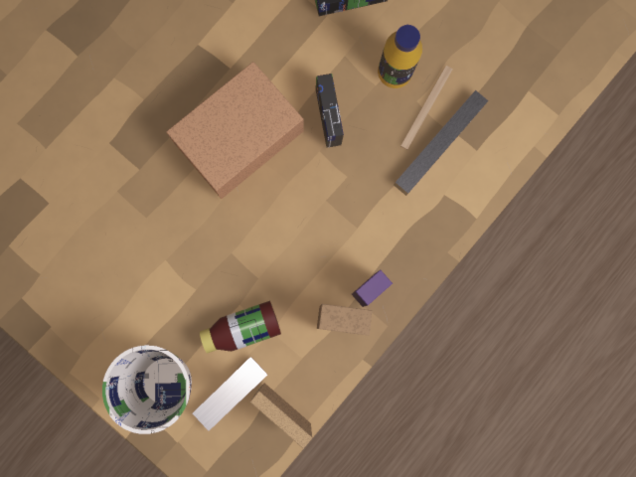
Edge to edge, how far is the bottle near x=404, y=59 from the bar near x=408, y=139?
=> 34mm
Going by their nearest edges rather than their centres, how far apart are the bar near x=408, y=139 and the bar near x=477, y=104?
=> 17mm
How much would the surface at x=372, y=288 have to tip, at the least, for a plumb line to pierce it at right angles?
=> 0°
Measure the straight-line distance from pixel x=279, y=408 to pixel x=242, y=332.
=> 128mm
